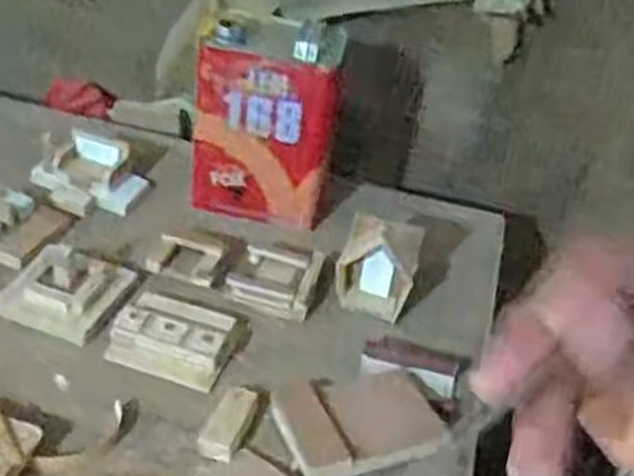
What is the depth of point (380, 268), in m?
0.981
